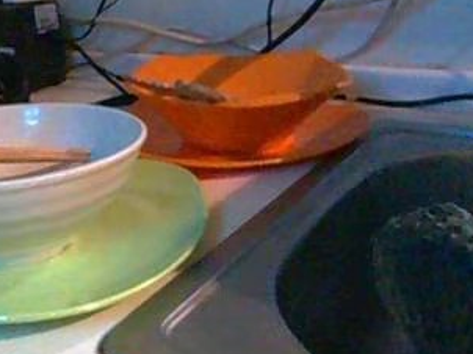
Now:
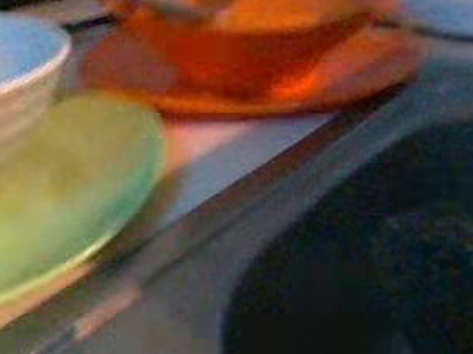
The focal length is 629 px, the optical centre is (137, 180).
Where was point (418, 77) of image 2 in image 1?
[370, 134]
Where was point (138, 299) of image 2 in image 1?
[219, 287]
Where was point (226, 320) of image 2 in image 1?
[277, 296]
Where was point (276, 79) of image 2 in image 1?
[266, 140]
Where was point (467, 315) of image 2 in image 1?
on the gripper
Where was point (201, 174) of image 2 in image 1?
[230, 210]
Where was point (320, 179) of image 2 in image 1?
[314, 208]
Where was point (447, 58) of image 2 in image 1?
[386, 119]
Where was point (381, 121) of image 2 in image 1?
[347, 167]
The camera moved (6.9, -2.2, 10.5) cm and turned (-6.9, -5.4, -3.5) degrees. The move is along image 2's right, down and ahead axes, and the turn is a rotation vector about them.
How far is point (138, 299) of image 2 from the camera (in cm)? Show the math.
Same point in image 1: (219, 287)
Lens distortion: small
With the camera's turn undone = (219, 287) rotated by (6.9, 5.4, 3.5) degrees = (274, 218)
Disparity in x = 274 - 138 = 136 px
Pixels from centre = 274 - 137 = 137 px
Depth = (focal length · move right - pixels from centre · move ahead) / disparity = (629 · 6.9 - 137 · 10.5) / 136 = (4340.1 - 1438.5) / 136 = 2901.6 / 136 = 21.3 cm
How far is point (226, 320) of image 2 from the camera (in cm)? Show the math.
Same point in image 1: (277, 296)
Lens distortion: small
With the camera's turn undone = (277, 296) rotated by (6.9, 5.4, 3.5) degrees = (333, 231)
Disparity in x = 333 - 226 = 107 px
Pixels from centre = 333 - 137 = 196 px
Depth = (focal length · move right - pixels from centre · move ahead) / disparity = (629 · 6.9 - 196 · 10.5) / 107 = (4340.1 - 2058) / 107 = 2282.1 / 107 = 21.3 cm
